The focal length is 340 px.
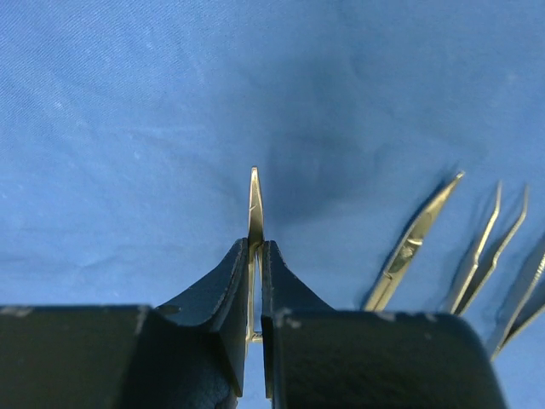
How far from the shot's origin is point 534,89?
11.5 centimetres

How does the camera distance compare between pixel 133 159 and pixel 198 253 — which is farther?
pixel 198 253

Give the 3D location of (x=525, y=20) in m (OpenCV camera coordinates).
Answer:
(0.080, -0.059, 0.104)

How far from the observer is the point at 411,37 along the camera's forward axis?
111 mm

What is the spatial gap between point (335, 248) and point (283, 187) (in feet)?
0.144

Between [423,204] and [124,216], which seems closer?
[423,204]

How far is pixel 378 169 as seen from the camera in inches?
5.55

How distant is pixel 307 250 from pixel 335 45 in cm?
9.7

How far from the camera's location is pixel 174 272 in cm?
19.5

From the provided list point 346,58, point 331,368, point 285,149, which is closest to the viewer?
point 331,368

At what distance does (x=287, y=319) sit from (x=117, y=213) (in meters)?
0.163

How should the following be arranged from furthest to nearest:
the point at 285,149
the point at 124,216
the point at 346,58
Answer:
the point at 124,216, the point at 285,149, the point at 346,58

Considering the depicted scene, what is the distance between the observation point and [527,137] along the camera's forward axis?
12.5 centimetres

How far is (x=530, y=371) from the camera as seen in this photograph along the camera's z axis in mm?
212

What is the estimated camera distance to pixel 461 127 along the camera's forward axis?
12.6 cm

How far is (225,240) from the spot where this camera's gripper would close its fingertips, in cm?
3.2

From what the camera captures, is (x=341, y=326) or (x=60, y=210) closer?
(x=341, y=326)

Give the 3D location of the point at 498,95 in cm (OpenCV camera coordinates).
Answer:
(8.1, -4.0, 11.8)

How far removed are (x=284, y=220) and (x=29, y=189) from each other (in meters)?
0.133

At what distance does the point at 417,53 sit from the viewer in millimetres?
113

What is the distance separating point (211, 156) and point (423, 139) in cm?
8.8

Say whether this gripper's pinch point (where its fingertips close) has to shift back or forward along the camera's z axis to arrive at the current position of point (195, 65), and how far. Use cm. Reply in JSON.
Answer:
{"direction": "back", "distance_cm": 2.5}

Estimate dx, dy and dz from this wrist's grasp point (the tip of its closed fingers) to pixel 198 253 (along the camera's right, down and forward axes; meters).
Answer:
(-0.034, 0.008, 0.034)

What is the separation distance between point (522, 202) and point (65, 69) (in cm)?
19.6

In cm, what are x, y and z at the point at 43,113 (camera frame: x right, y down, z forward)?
(-9.9, -4.1, 14.4)

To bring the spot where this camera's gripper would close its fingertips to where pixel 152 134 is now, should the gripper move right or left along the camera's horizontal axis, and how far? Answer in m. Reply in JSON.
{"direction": "left", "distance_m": 0.046}

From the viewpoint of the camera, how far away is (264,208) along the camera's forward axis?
160 millimetres
